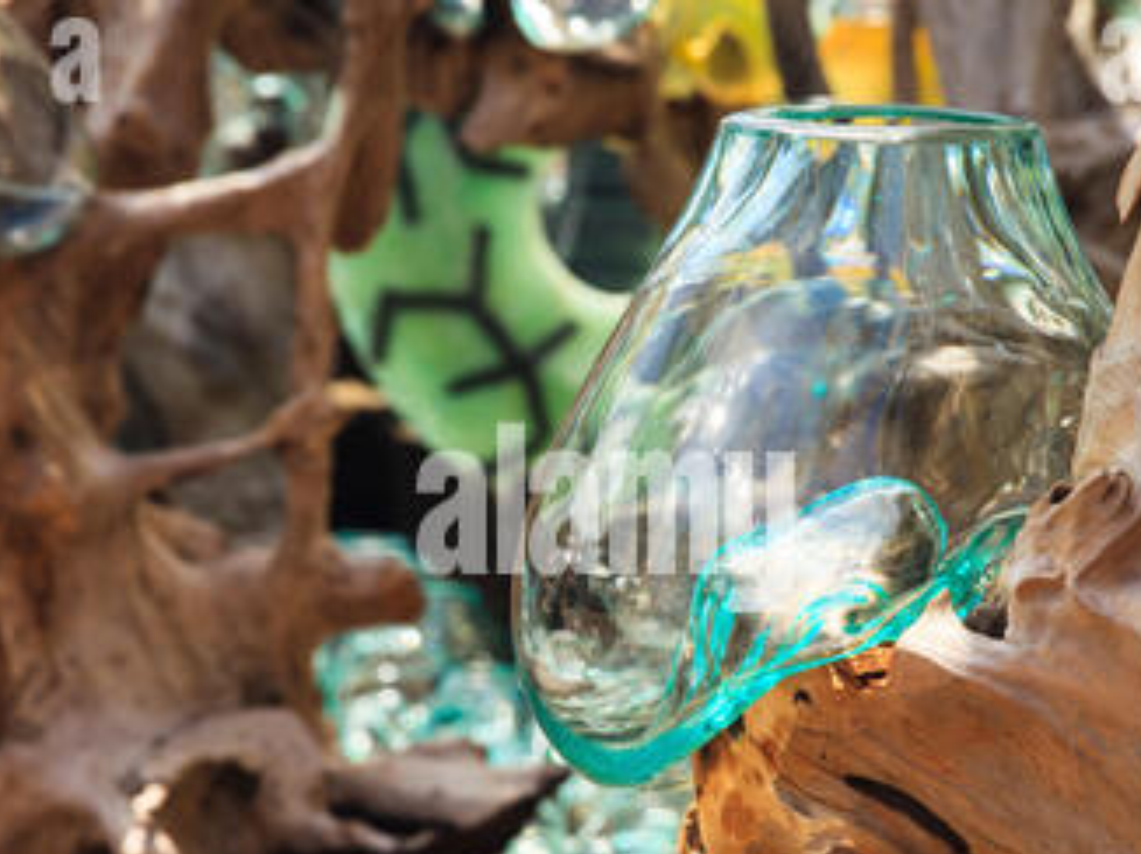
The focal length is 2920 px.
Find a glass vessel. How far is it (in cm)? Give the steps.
Position in the image: (803, 421)
Edges: (558, 743), (1027, 127)
Apparent span = sqrt((1027 - 558)^2 + (743 - 127)^2) = 774 px
Real span ≈ 25.0 cm
Depth = focal length * real span / apparent span = 2920 * 25.0 / 774 = 94.3 cm
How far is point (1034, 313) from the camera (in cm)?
96.3
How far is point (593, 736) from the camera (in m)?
0.944
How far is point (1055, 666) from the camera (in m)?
0.900
